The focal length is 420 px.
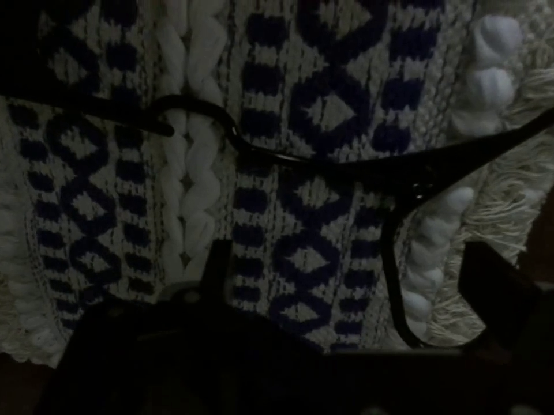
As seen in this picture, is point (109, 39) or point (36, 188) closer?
point (109, 39)

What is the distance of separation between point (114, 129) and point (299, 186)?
0.347 ft

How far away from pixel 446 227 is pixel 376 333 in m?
0.09

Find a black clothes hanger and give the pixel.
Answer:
(416, 176)

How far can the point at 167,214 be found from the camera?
0.24m

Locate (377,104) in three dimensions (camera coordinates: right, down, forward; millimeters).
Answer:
(47, -49, 201)

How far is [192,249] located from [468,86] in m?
0.16

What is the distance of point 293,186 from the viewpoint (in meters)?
0.22

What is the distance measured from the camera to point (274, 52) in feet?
0.64

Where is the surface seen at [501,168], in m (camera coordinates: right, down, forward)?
(0.113, -0.020, 0.216)

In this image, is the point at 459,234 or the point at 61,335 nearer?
the point at 459,234

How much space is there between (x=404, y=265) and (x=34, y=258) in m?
0.25

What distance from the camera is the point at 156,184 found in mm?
240

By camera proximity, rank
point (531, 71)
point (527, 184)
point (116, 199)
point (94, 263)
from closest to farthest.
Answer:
1. point (531, 71)
2. point (527, 184)
3. point (116, 199)
4. point (94, 263)

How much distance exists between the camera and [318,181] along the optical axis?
21.8 centimetres

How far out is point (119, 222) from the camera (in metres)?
0.26

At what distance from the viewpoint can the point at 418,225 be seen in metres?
0.23

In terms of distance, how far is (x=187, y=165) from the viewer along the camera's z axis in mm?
221
